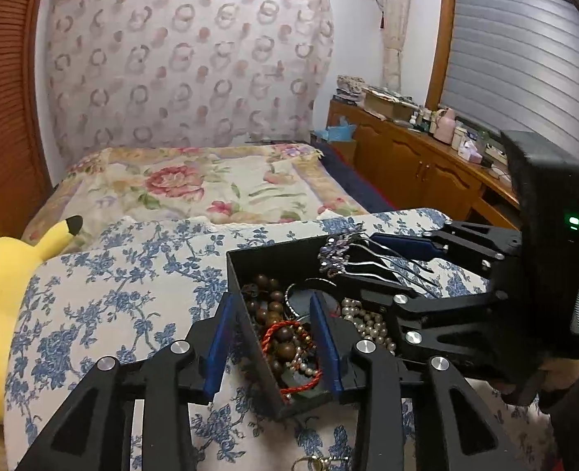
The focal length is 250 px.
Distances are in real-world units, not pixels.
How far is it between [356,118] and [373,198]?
3.530 feet

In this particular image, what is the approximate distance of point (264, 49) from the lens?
1550 millimetres

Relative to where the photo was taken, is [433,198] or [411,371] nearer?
[411,371]

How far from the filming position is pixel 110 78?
3.936ft

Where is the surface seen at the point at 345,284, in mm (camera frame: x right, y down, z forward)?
(36, 31, 158)

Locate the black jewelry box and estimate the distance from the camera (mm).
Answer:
(251, 336), 151 mm

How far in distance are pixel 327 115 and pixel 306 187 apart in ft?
4.716

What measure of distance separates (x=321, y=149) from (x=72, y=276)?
1397mm

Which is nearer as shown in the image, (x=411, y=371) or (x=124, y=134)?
(x=411, y=371)

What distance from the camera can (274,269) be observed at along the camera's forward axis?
0.222 m

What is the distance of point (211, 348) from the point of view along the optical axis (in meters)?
0.079

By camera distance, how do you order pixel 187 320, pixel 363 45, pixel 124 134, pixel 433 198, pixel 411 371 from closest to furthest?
pixel 411 371
pixel 187 320
pixel 433 198
pixel 124 134
pixel 363 45

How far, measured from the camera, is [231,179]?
39.93 inches

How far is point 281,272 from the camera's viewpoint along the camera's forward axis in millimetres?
227

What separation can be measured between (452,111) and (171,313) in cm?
182.2

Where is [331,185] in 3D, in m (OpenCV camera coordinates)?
(0.188, -0.222, 1.098)

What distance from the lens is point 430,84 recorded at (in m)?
1.471

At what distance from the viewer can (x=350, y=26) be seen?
5.269 ft
